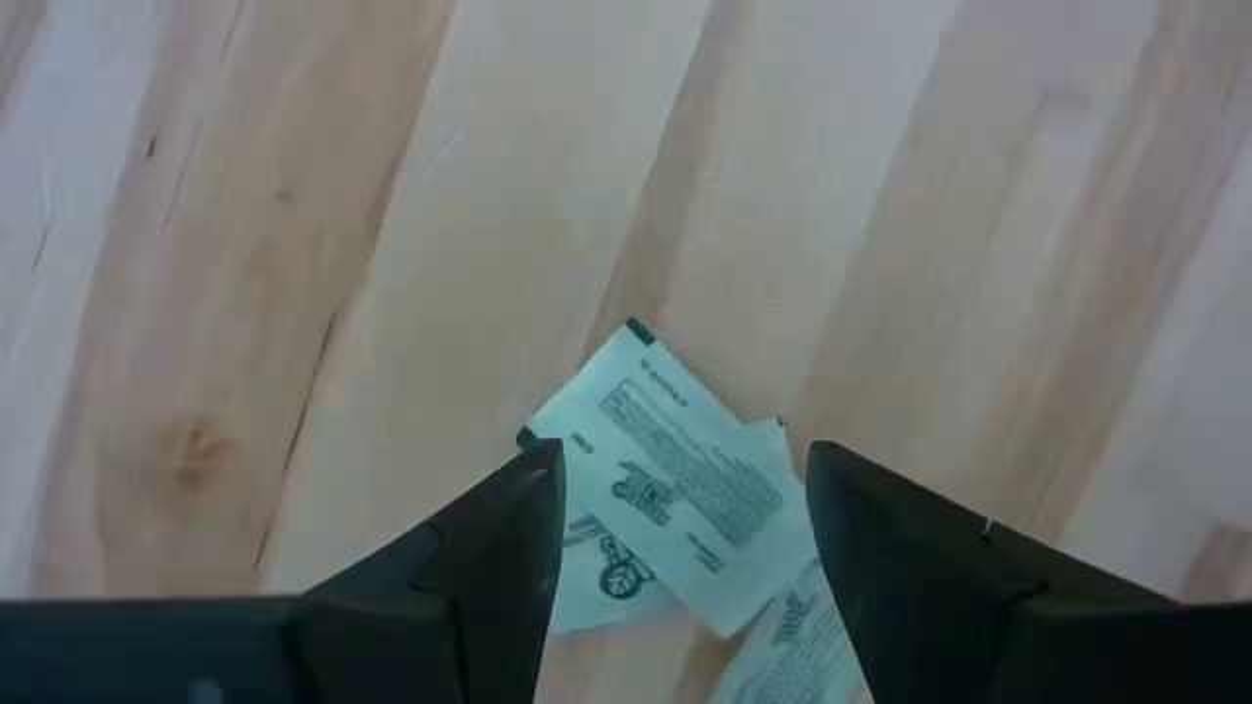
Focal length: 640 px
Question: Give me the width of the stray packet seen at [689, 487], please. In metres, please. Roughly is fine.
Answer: 0.04 metres

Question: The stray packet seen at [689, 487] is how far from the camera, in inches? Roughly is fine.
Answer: 5 inches

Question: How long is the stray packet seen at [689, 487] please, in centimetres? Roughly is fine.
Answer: 7 centimetres

